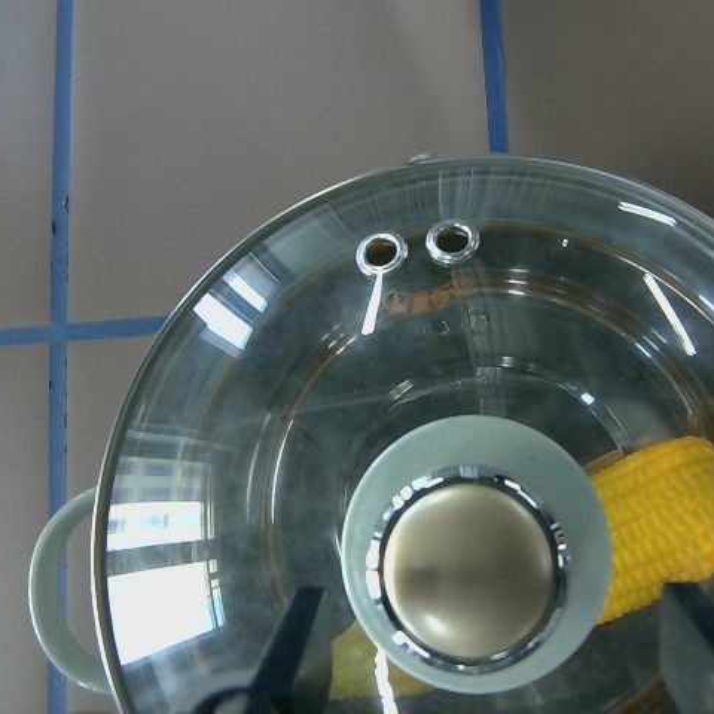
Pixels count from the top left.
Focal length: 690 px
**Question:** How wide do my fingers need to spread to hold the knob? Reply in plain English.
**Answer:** Just about 38 mm.

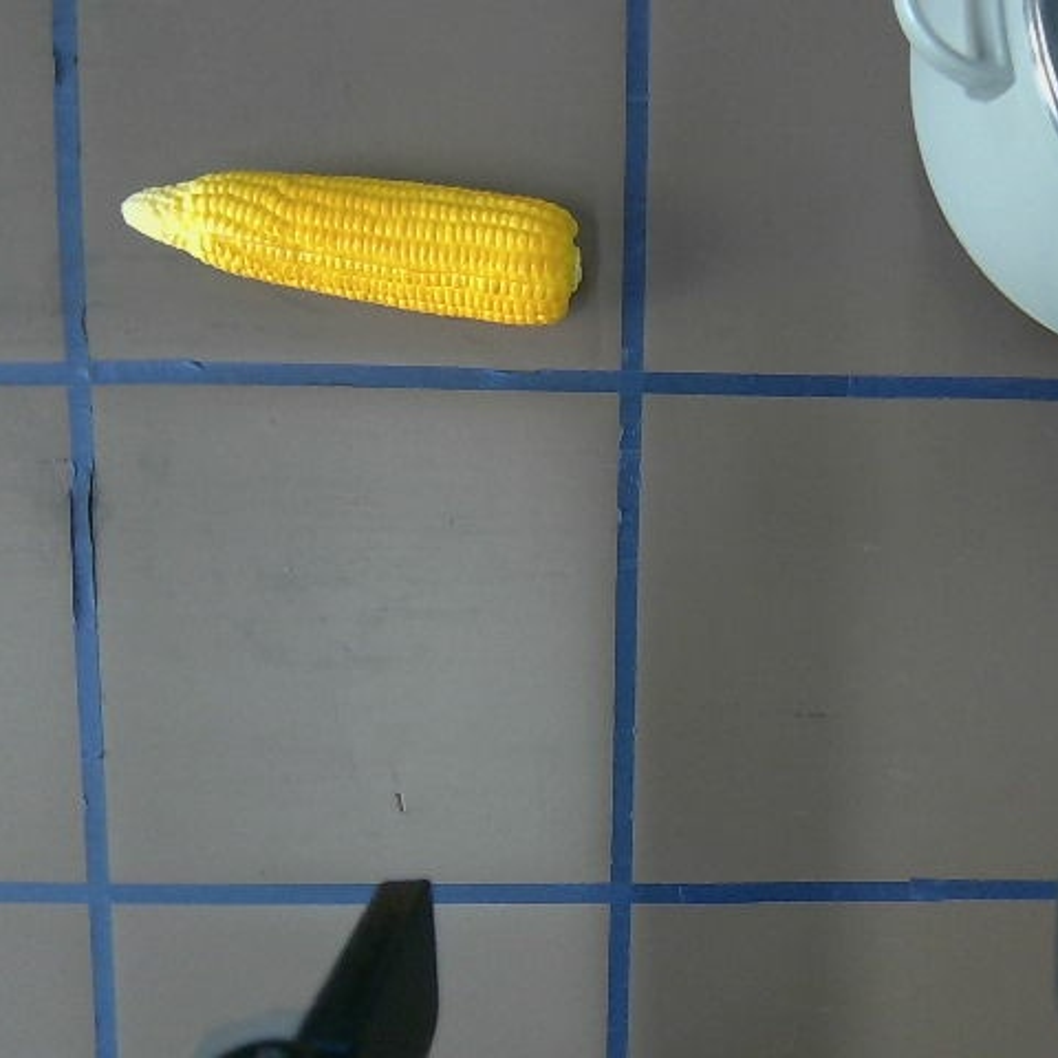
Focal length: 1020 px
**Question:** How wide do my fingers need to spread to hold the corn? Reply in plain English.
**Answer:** Just about 48 mm.

